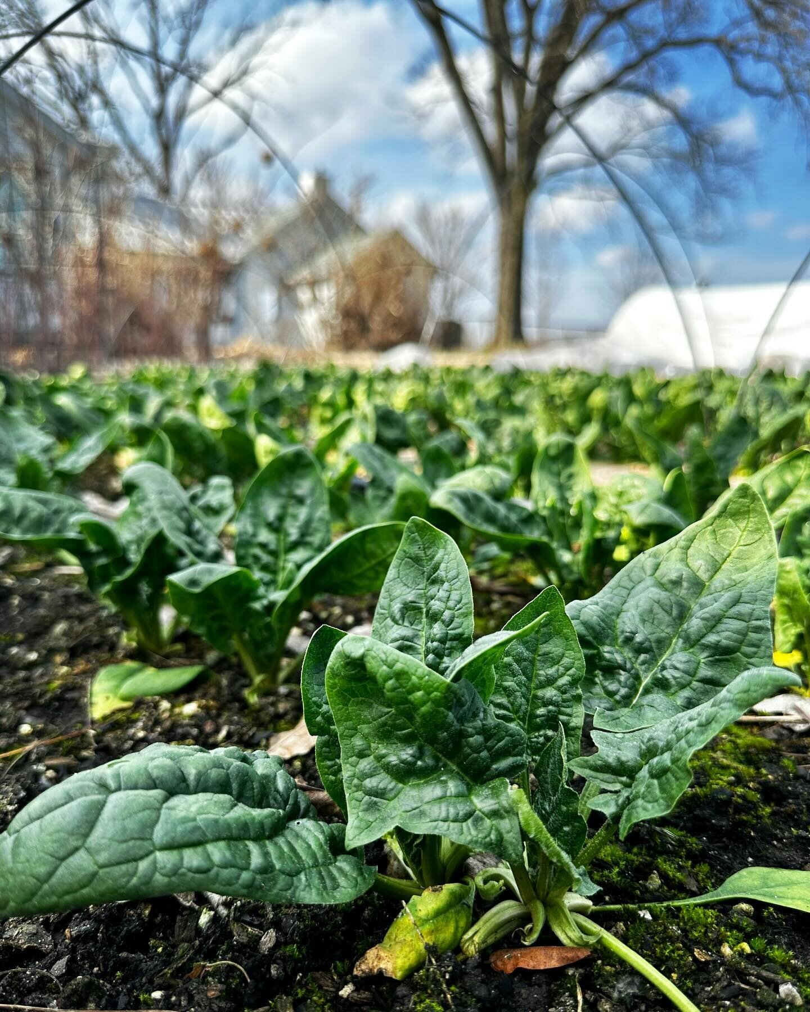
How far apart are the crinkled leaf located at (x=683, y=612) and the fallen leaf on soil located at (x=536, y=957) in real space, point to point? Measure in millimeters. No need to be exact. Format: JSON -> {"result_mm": 156}
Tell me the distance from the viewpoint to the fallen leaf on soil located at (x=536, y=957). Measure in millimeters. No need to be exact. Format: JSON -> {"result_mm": 451}
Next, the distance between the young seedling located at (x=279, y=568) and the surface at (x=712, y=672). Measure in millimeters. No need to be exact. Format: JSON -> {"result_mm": 205}
